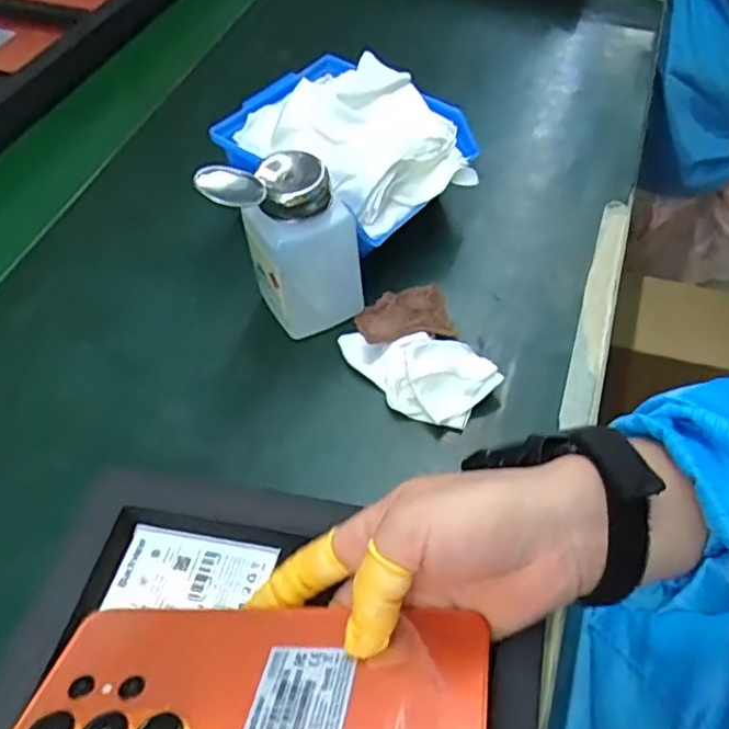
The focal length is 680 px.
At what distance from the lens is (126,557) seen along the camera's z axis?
345mm

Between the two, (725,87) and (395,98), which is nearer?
(395,98)

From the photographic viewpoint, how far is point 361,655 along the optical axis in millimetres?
259

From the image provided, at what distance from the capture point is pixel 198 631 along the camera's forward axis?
0.945ft

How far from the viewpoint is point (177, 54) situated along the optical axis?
823mm

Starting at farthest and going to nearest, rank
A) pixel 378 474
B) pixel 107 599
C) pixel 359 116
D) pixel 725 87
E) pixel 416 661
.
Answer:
pixel 725 87 > pixel 359 116 > pixel 378 474 > pixel 107 599 > pixel 416 661

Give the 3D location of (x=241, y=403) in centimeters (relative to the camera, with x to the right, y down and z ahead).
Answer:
(-6.9, 2.3, 41.0)

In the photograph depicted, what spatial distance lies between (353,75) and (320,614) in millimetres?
385

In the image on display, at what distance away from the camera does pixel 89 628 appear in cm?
29.8

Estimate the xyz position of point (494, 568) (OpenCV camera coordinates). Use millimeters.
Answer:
(49, 76, 249)

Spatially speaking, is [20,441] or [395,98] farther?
[395,98]

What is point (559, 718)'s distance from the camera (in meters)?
0.42

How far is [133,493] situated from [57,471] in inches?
2.34

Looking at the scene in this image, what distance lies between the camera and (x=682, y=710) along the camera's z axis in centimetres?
37.7

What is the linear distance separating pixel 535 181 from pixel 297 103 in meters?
0.19

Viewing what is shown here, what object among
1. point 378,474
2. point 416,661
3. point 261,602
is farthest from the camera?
point 378,474

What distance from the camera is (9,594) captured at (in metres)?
0.34

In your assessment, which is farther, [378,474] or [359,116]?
[359,116]

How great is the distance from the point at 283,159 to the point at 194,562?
209 mm

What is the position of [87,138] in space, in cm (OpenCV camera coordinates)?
(-33.0, -27.2, 89.5)

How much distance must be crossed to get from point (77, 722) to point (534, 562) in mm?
175

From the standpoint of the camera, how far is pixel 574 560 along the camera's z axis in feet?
0.83

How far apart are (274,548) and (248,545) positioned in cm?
1.3
